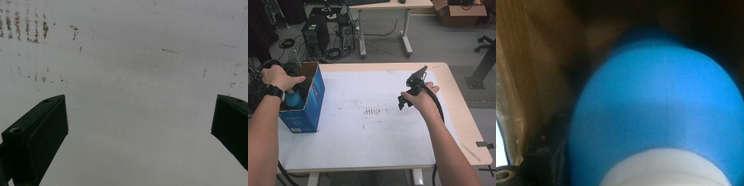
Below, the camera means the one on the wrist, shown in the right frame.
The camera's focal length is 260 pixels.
Question: So how far away from us is the bottle at (660, 121) in this picture? Give it in meters. Answer in a sentence.
Answer: The depth is 0.067 m.

Question: Is the spot at (545, 148) nearer the camera than the spot at (700, 7) is? (yes/no)
Answer: Yes

Question: Less than 0.1 m from the camera: is that where the spot at (602, 12) is? (yes/no)
Answer: No

